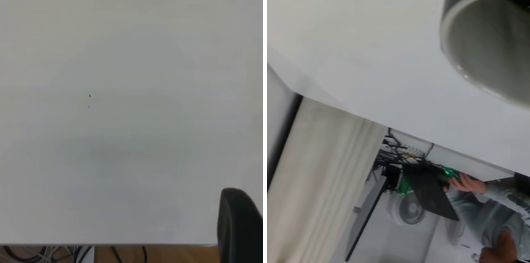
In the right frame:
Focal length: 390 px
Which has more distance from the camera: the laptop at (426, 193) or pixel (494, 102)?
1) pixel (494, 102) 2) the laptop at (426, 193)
2) the laptop at (426, 193)
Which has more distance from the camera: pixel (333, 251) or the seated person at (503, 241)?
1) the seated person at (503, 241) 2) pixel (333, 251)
1) the seated person at (503, 241)
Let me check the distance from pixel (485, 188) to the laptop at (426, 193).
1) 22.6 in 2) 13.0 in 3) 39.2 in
2) 13.0 in
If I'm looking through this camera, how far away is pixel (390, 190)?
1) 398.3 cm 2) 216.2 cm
2) 216.2 cm
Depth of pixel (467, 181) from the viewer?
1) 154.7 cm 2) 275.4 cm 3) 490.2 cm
1) 154.7 cm
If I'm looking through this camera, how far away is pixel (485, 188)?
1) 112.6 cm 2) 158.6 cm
2) 158.6 cm
